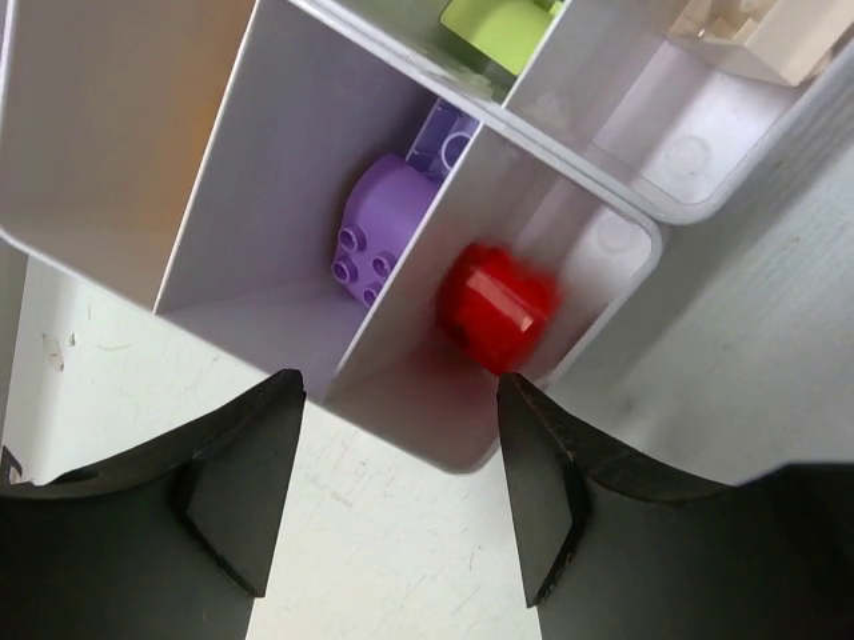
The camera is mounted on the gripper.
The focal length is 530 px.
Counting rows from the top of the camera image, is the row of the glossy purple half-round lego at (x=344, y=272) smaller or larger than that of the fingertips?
smaller
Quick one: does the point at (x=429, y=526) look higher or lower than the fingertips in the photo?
lower
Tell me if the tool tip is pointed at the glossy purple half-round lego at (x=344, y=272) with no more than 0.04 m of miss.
yes
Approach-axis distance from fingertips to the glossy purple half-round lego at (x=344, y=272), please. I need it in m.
0.058 m
